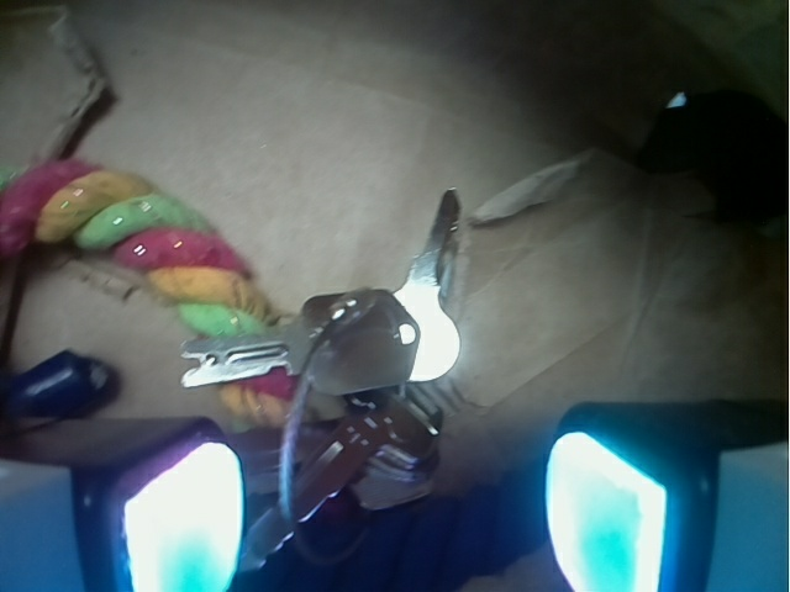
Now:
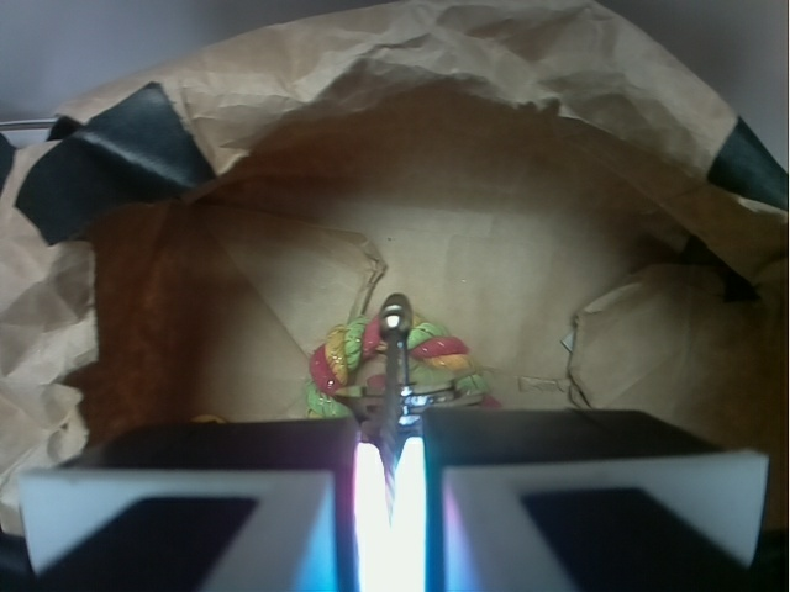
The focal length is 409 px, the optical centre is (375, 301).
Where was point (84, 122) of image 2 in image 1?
out of view
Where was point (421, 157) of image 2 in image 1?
out of view
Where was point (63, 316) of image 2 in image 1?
out of view
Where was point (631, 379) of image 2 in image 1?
[543, 358]
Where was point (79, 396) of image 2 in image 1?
out of view
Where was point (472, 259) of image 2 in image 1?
[282, 108]
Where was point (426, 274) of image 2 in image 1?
[191, 123]
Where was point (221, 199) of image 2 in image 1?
out of view
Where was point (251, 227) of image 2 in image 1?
out of view
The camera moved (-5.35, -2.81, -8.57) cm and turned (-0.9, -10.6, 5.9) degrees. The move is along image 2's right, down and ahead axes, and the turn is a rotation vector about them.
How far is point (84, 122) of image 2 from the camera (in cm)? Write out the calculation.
Same point in image 1: out of view, so can't triangulate
Estimated depth ≈ 8.0 cm
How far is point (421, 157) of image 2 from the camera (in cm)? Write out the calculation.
Same point in image 1: out of view, so can't triangulate
Estimated depth ≈ 17.0 cm
